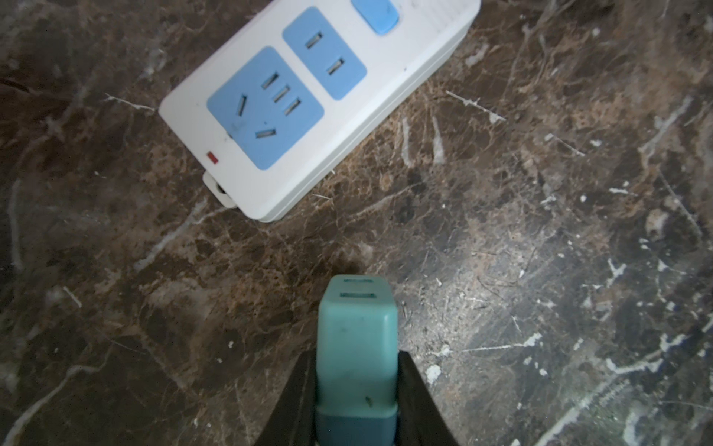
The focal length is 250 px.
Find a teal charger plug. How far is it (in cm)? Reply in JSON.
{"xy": [357, 324], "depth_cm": 7.8}
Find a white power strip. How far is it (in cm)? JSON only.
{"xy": [273, 110], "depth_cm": 9.8}
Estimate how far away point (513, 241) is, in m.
0.134
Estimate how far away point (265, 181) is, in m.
0.098
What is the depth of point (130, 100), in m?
0.126
